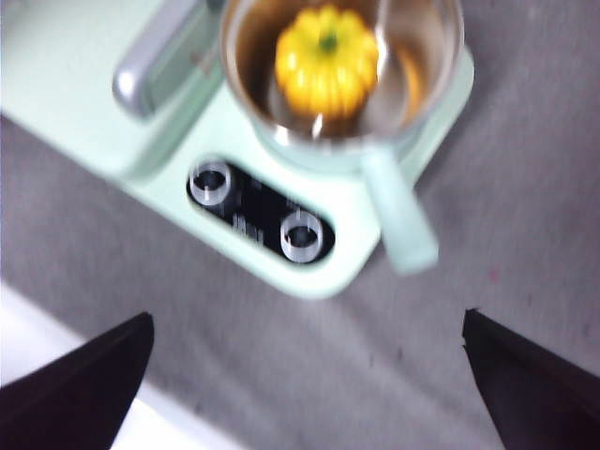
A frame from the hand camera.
1. The spot at pixel (348,421) and the pumpkin at (327,58): which is further from the camera?
spot at pixel (348,421)
2. The spot at pixel (402,408) and the spot at pixel (390,250): which is further from the camera?
spot at pixel (402,408)
3. The spot at pixel (195,397) and the spot at pixel (580,387): which is further from the camera?
spot at pixel (195,397)
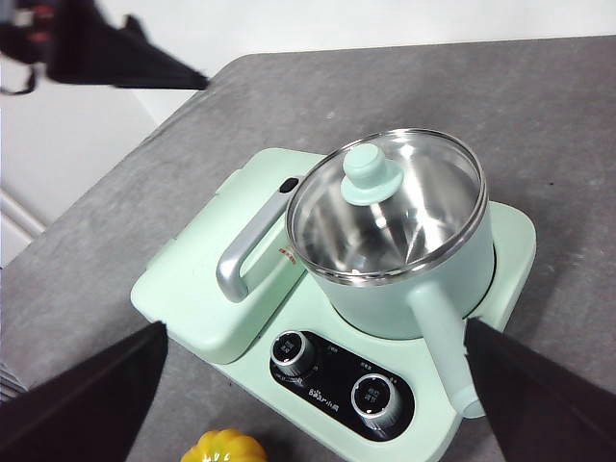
4. The steamer at (404,299) and the spot at pixel (318,40): which is further from the camera?
spot at pixel (318,40)
5. The pumpkin at (223,448) and the spot at pixel (107,439): which is further from the camera?
pumpkin at (223,448)
6. The spot at pixel (31,136) and the spot at pixel (104,60): which is further from the camera?
spot at pixel (31,136)
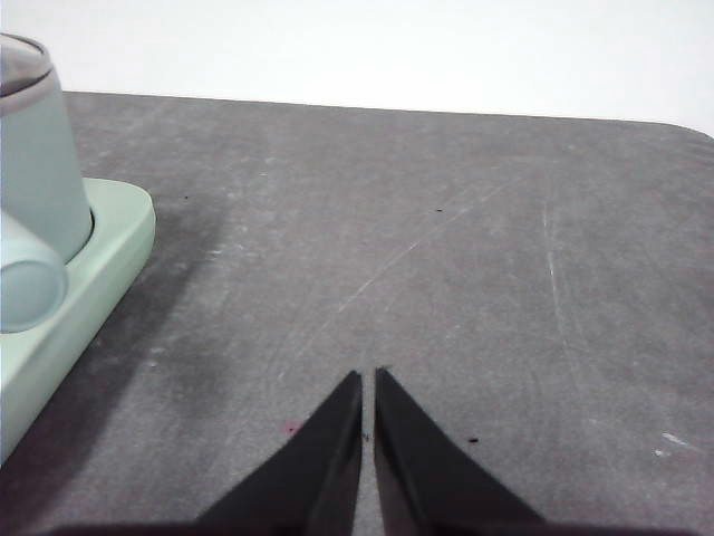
7. The spot at pixel (315,315) and the steamer at (39,156): which is further from the camera?
spot at pixel (315,315)
8. The spot at pixel (481,449) and the spot at pixel (210,316): which is further from the camera?
spot at pixel (210,316)
9. The spot at pixel (469,474) and the spot at pixel (68,333): which is further from the camera?
spot at pixel (68,333)
